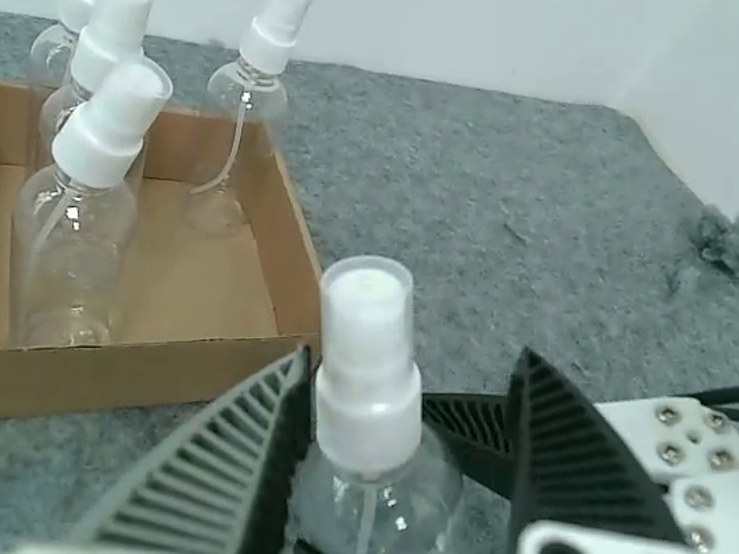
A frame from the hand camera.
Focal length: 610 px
| further back: pixel (x=706, y=325) or pixel (x=207, y=456) | pixel (x=706, y=325) |
| nearest pick (pixel (x=626, y=332), pixel (x=336, y=422)) | pixel (x=336, y=422) |
| nearer of pixel (x=516, y=229) and pixel (x=633, y=219) | pixel (x=516, y=229) |
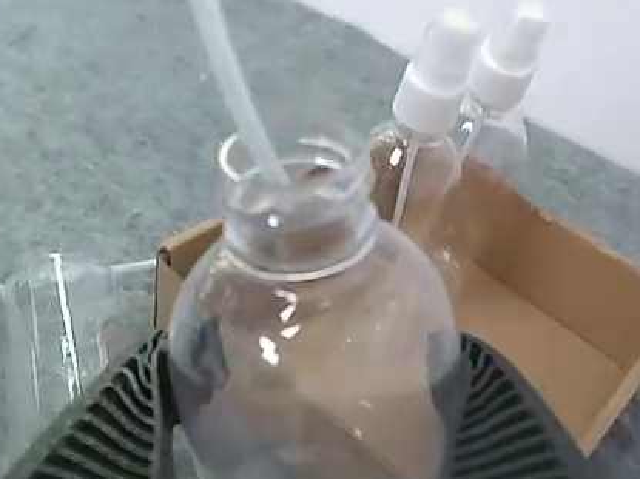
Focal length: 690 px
| further back: the box at (x=592, y=327) or pixel (x=267, y=404) | the box at (x=592, y=327) |
| nearest pick (pixel (x=540, y=196), pixel (x=565, y=376)) | pixel (x=565, y=376) |
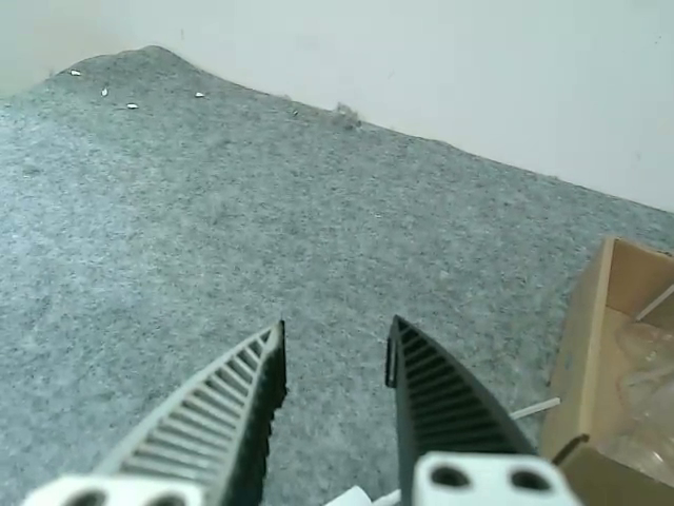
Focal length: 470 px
| further back: the pale wall at (x=474, y=74) or pixel (x=370, y=241) | the pale wall at (x=474, y=74) |
| nearest pick (pixel (x=448, y=441), pixel (x=127, y=64)) | pixel (x=448, y=441) |
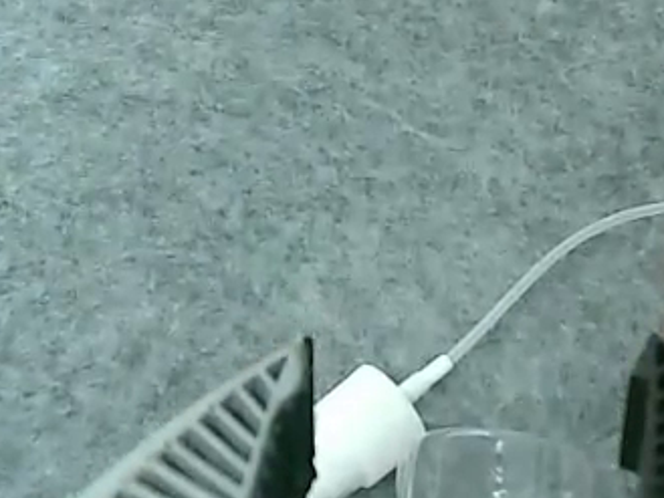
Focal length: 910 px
| further back: pixel (x=481, y=160) or pixel (x=23, y=416) | pixel (x=481, y=160) |
